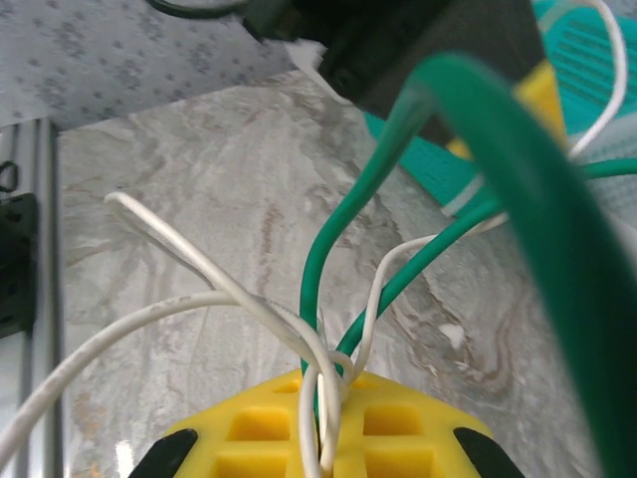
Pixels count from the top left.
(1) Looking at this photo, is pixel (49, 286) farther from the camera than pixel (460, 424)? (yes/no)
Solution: Yes
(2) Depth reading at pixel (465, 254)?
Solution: 36.8 cm
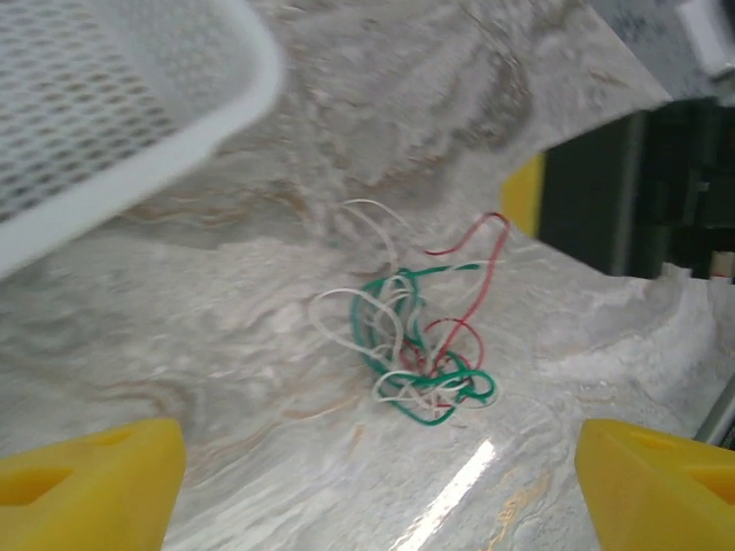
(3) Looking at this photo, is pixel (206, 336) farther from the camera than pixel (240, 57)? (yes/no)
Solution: Yes
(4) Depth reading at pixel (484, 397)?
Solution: 31.6 cm
